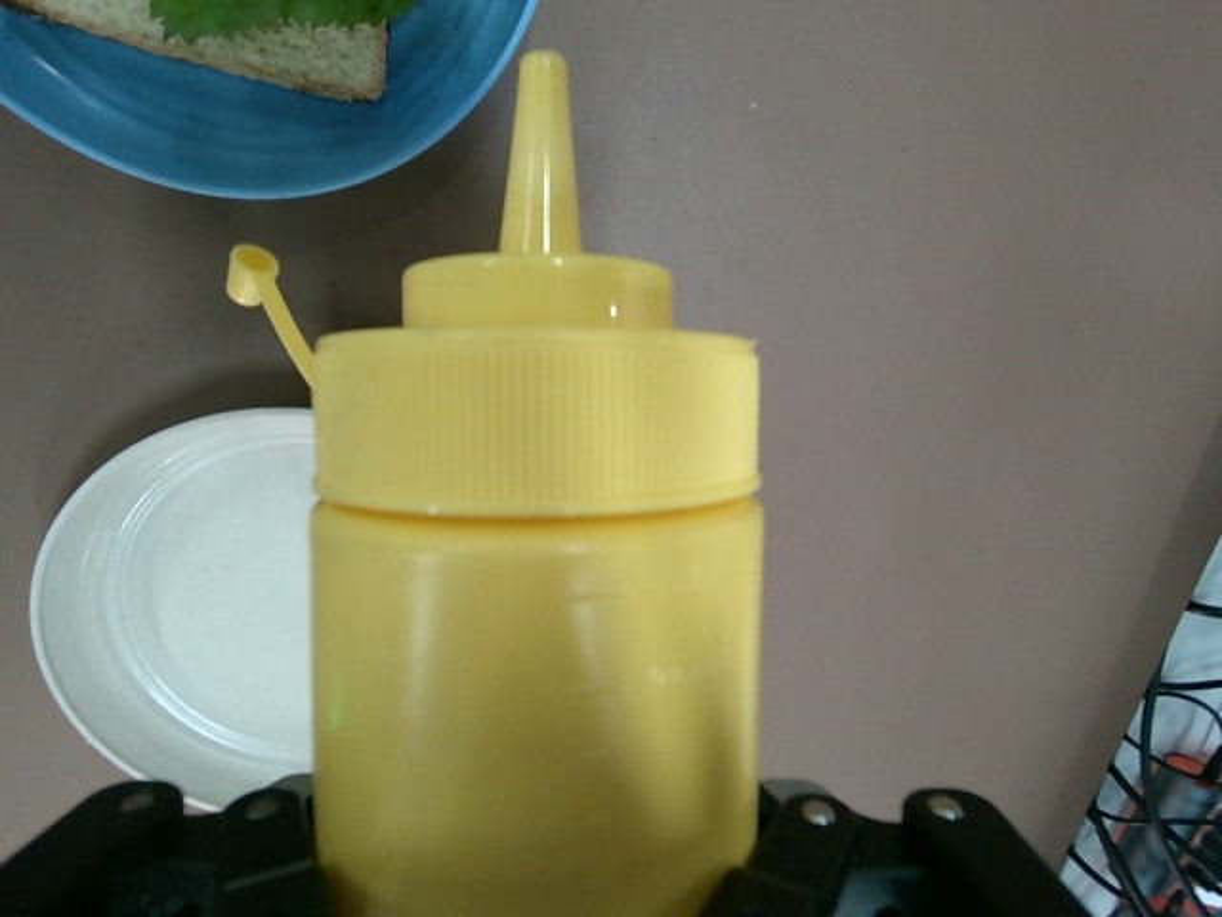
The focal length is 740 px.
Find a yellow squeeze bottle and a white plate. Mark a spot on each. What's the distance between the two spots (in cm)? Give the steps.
Yellow squeeze bottle: at (537, 535), depth ≈ 7.5 cm
White plate: at (172, 572), depth ≈ 29.7 cm
Gap in the image plane ≈ 17.5 cm
Depth gap = 29.7 - 7.5 = 22.2 cm
Straight-line distance = √(gap in the image plane² + depth gap²) = √(17.5² + 22.2²) = 28.3 cm
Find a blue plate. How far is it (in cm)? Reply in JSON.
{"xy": [184, 125], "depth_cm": 23.5}
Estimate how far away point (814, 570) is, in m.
0.36
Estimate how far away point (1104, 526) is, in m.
0.38
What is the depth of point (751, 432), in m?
0.10
